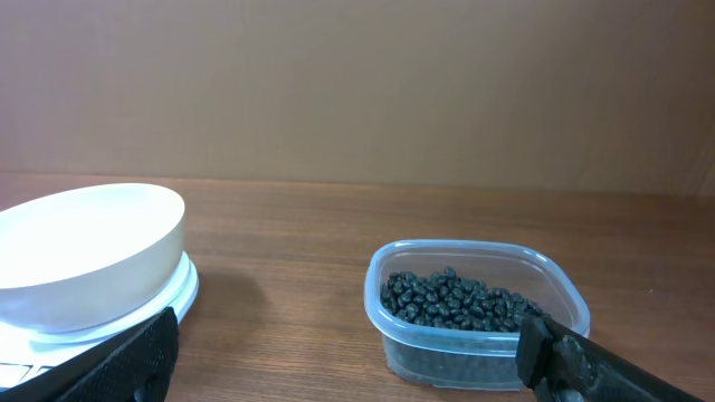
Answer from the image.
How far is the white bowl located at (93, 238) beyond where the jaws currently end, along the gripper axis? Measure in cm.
24.2

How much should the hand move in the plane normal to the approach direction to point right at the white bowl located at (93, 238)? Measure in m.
left by 0.266, then down by 0.115

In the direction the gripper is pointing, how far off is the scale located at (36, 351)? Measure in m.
0.133

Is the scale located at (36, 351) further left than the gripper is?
Yes

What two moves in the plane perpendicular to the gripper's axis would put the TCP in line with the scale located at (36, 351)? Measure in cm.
left by 25.0, then down by 15.3

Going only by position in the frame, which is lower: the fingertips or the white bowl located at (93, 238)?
The fingertips

